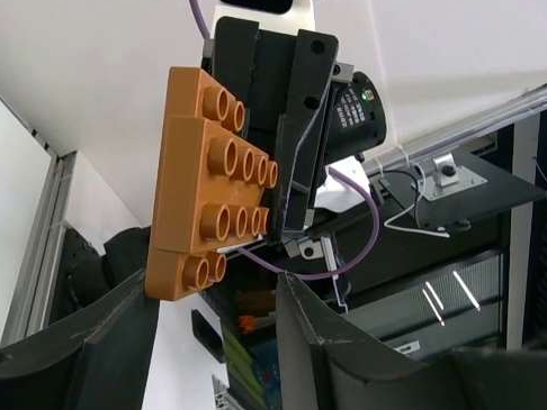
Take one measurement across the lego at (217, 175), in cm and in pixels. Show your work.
Real span ≈ 5.5 cm
Edges: (204, 288), (227, 90)
Apparent span = √((227 - 204)² + (288 - 90)²) = 199 px
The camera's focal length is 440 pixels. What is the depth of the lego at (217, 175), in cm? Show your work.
Depth = focal length × real span / apparent span = 440 × 5.5 / 199 = 12.2 cm
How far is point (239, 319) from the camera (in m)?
4.649
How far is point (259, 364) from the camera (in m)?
4.575
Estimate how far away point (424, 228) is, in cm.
79.5
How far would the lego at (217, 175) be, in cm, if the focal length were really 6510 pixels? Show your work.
Depth = focal length × real span / apparent span = 6510 × 5.5 / 199 = 179.9 cm
